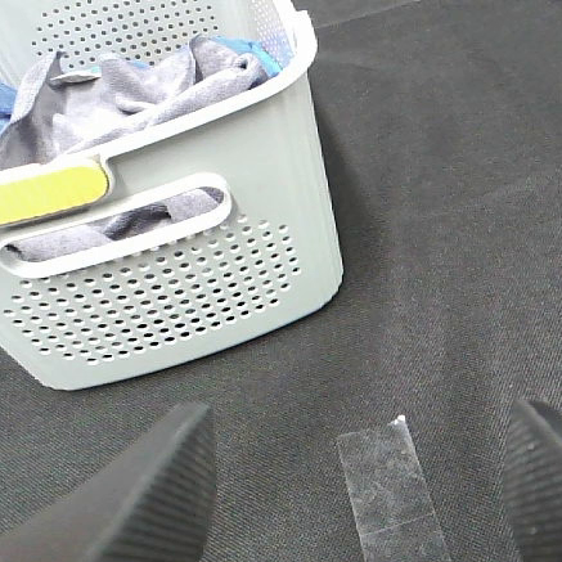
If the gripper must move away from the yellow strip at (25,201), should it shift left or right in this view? Right
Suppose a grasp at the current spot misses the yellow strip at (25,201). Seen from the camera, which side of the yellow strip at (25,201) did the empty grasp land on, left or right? Right
